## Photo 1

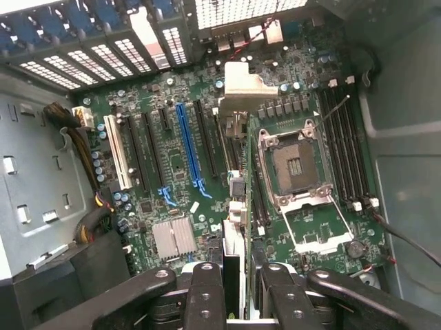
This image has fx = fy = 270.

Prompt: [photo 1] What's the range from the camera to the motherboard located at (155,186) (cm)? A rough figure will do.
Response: About 32cm.

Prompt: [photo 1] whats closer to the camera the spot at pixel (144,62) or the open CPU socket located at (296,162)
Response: The spot at pixel (144,62), by the look of it.

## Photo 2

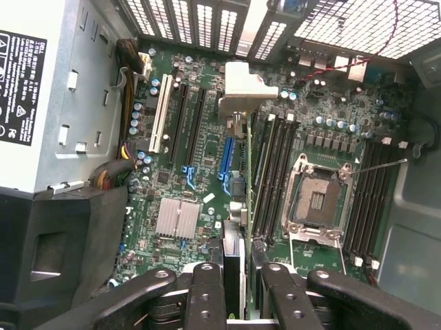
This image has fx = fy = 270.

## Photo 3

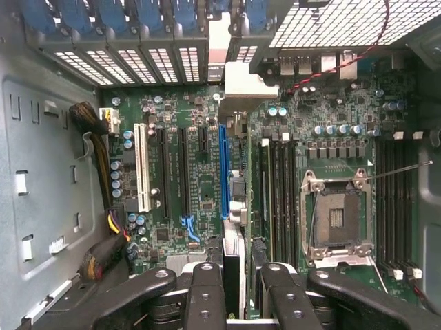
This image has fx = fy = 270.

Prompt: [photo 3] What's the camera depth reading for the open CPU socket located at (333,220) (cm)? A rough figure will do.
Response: Its depth is about 28cm.

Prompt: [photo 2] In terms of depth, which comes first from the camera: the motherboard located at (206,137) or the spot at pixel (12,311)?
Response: It's the spot at pixel (12,311).

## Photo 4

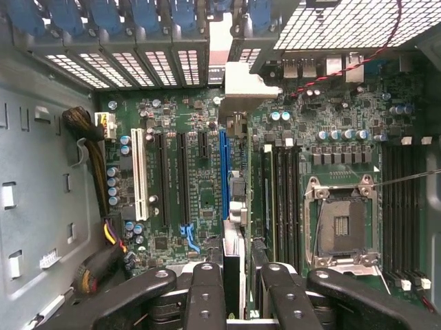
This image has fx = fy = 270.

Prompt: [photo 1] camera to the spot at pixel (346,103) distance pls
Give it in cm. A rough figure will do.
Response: Approximately 32cm.

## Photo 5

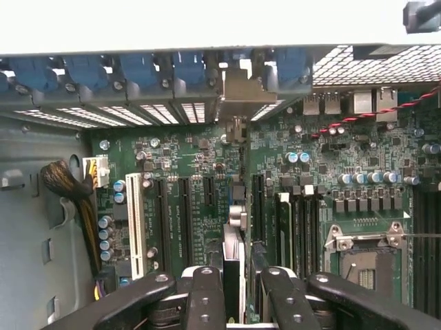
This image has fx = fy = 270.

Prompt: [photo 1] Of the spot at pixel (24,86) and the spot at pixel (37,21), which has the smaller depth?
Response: The spot at pixel (37,21), I think.

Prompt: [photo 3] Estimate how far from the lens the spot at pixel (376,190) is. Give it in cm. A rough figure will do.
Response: That's 29cm.

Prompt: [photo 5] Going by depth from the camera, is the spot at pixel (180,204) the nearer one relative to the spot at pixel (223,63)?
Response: No

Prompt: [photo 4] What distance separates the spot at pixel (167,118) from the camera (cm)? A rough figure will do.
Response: Approximately 26cm.

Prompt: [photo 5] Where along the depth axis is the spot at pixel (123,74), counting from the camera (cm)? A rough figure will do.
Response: Looks like 11cm.

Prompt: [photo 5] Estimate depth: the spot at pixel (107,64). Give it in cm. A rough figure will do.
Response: Close to 11cm.

